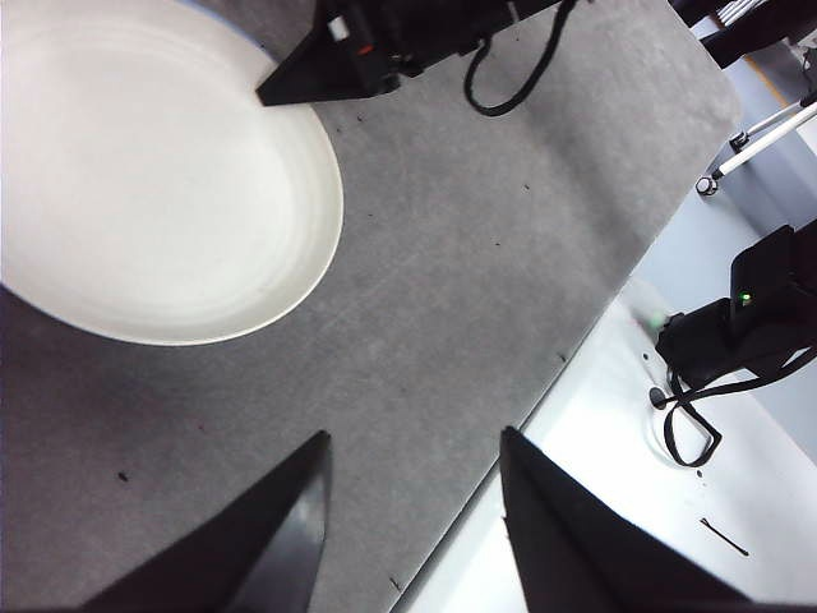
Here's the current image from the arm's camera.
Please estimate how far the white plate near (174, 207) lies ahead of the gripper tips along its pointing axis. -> 20.8cm forward.
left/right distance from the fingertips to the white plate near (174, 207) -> Estimate: 13.3cm to the left.
